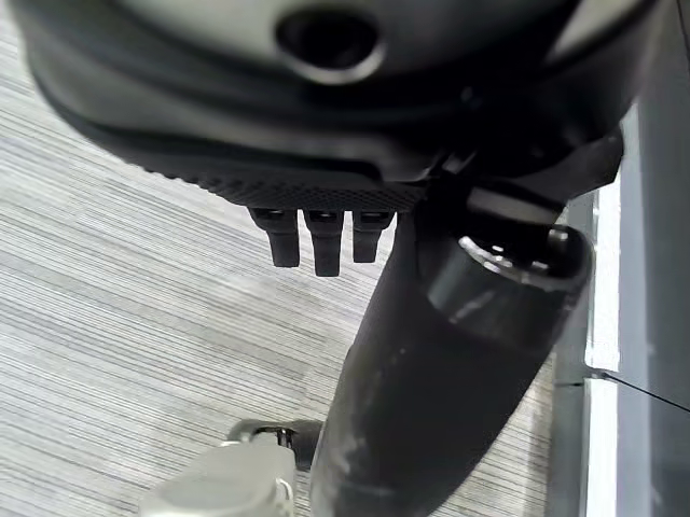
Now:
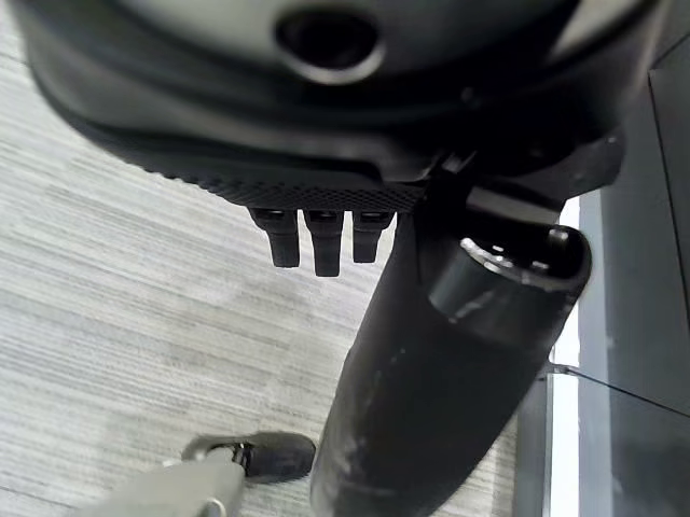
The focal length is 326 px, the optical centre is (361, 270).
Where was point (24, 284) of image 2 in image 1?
[86, 272]
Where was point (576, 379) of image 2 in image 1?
[615, 385]
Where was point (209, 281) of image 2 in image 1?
[253, 274]
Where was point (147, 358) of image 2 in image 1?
[196, 344]
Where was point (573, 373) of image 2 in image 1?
[611, 378]
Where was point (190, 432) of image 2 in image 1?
[235, 416]
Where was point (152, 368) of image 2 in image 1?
[201, 354]
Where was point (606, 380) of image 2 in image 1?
[646, 387]
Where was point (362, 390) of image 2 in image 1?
on the gripper
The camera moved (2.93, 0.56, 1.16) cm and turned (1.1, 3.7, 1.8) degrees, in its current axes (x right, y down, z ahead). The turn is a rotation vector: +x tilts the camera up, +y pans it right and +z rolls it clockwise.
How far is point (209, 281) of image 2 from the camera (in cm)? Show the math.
In image 1: (253, 274)
Lens distortion: small
Without the rotation = (253, 274) rotated by (-1.1, -3.7, -1.8) degrees = (229, 284)
Disparity in x = 229 − 209 = 20 px
Pixels from centre = 229 − 361 = -132 px
Depth = (focal length × move right − pixels from centre × move ahead) ÷ disparity = (326 × 2.93 − (-132) × 1.16) ÷ 20 = (955.18 − (-153.12)) ÷ 20 = 1108.3 ÷ 20 = 55.4 cm
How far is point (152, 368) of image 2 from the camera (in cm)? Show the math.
In image 1: (201, 354)
Lens distortion: small
Without the rotation = (201, 354) rotated by (-1.1, -3.7, -1.8) degrees = (176, 369)
Disparity in x = 176 − 152 = 24 px
Pixels from centre = 176 − 361 = -185 px
Depth = (focal length × move right − pixels from centre × move ahead) ÷ disparity = (326 × 2.93 − (-185) × 1.16) ÷ 24 = (955.18 − (-214.6)) ÷ 24 = 1169.78 ÷ 24 = 48.7 cm
